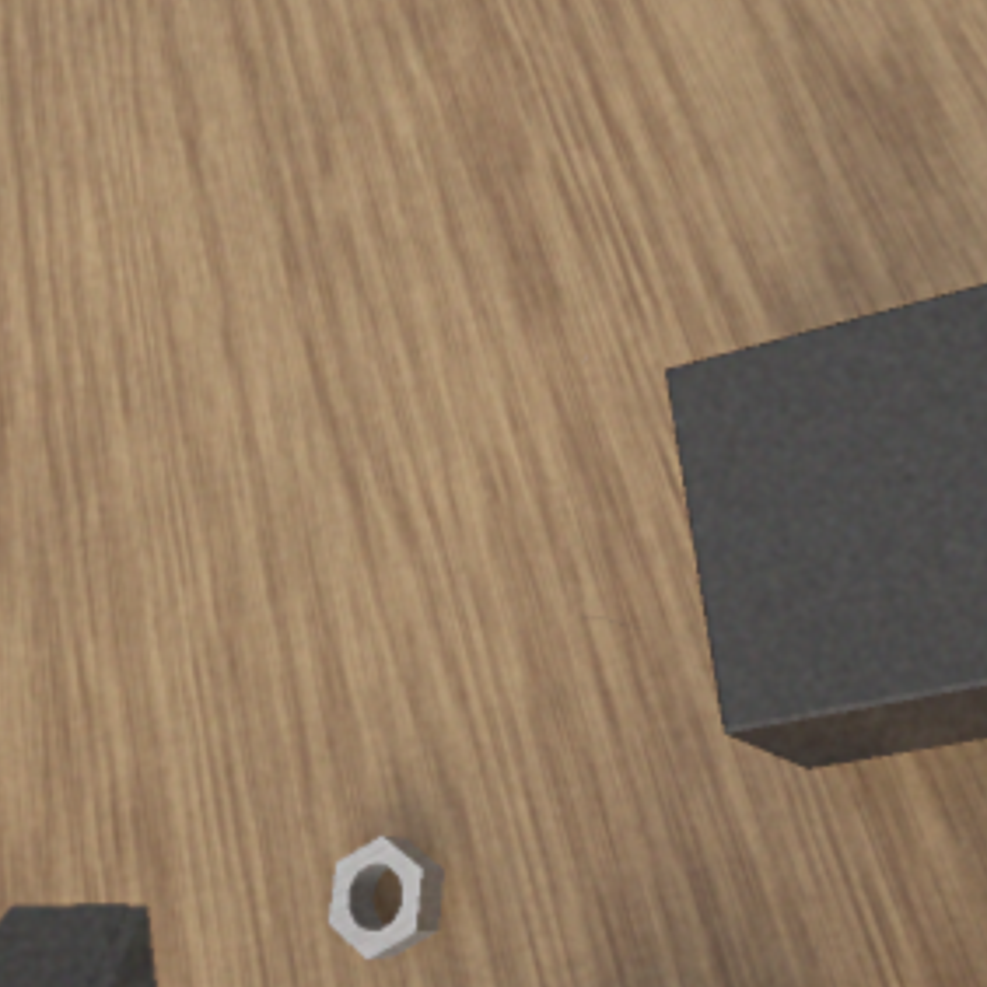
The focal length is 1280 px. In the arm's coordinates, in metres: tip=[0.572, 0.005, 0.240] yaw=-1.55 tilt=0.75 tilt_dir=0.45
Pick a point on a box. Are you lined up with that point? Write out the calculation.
Box: at (957, 523)
Where the gripper would land if it went straight down: (867, 919)
Error right in the picture ≈ 0.029 m
Error up in the picture ≈ 0.053 m
Picture right, in the arm's axes = (cos(yaw), sin(yaw)) = (cos(-1.55), sin(-1.55)) = (0.021, -1.000)
Picture up, in the arm's axes = (-sin(yaw), cos(yaw)) = (1.000, 0.021)
Move = error right · picture right + error up · picture up = 0.029 · (0.021, -1.000) + 0.053 · (1.000, 0.021) = (0.054, -0.028) m
Target = tip + move = (0.572, 0.005) + (0.054, -0.028) = (0.626, -0.023) m
Distance to move = √(0.054² + (-0.028)²) = 0.061 m
Lined up (within 0.02 m)? 0.061 ≥ 0.02, so no
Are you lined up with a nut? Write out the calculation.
Nut: at (358, 897)
Where the gripper would land if it went straight down: (867, 919)
Error right in the picture ≈ -0.100 m
Error up in the picture ≈ 0.005 m
Picture right, in the arm's axes = (cos(yaw), sin(yaw)) = (cos(-1.55), sin(-1.55)) = (0.021, -1.000)
Picture up, in the arm's axes = (-sin(yaw), cos(yaw)) = (1.000, 0.021)
Move = error right · picture right + error up · picture up = -0.100 · (0.021, -1.000) + 0.005 · (1.000, 0.021) = (0.003, 0.100) m
Target = tip + move = (0.572, 0.005) + (0.003, 0.100) = (0.575, 0.105) m
Distance to move = √(0.003² + 0.100²) = 0.100 m
Lined up (within 0.02 m)? 0.100 ≥ 0.02, so no
